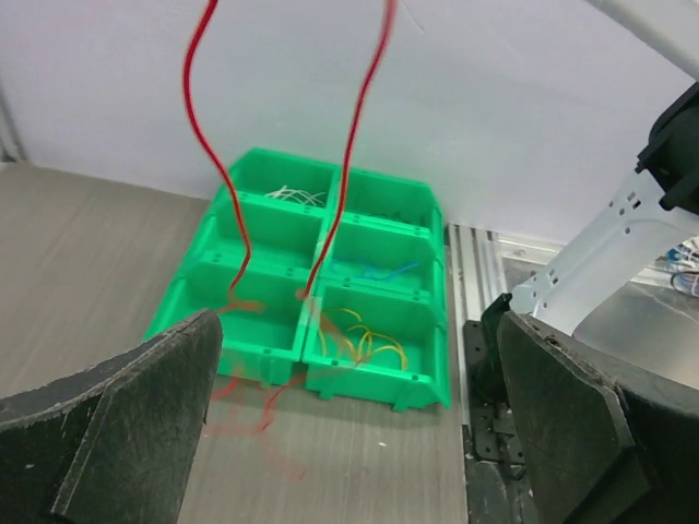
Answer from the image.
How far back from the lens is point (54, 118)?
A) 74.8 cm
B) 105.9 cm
A

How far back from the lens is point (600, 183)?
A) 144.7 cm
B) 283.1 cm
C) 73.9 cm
C

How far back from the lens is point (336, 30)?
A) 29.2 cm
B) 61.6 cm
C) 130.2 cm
B

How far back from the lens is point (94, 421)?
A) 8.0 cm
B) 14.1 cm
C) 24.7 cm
A

